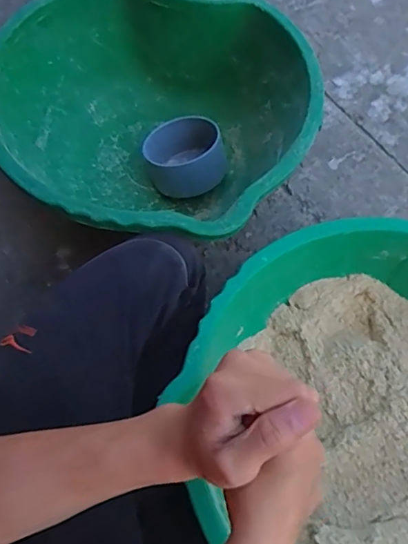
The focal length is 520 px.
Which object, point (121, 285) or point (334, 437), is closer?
point (121, 285)

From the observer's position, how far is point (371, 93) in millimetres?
974

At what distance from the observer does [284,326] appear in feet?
2.252

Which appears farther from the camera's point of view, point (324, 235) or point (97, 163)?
point (97, 163)

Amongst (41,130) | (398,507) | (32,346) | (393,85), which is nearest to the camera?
(32,346)

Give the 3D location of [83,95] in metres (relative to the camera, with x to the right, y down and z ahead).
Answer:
(-0.204, -0.299, 0.875)

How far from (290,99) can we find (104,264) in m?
0.396

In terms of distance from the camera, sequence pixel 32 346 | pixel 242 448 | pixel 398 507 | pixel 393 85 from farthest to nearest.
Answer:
pixel 393 85, pixel 398 507, pixel 32 346, pixel 242 448

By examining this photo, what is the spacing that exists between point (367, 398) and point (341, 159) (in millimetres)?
435

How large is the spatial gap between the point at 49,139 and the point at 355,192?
509 millimetres

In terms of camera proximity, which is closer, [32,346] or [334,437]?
[32,346]

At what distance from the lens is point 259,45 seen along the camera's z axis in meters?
0.810

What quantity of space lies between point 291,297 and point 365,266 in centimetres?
10.2

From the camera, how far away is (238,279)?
584mm

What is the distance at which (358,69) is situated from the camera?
3.292 ft

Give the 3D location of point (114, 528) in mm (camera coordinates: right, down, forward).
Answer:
(-78, 223, 461)

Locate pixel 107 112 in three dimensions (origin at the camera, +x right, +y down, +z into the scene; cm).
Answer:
(-17.0, -28.1, 90.9)

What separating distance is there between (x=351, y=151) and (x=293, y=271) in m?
0.371

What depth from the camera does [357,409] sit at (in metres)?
0.637

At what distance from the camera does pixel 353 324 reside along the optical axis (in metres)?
0.697

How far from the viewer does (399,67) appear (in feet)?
3.315

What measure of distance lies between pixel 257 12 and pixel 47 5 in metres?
0.315

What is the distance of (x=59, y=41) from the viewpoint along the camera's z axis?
31.86 inches
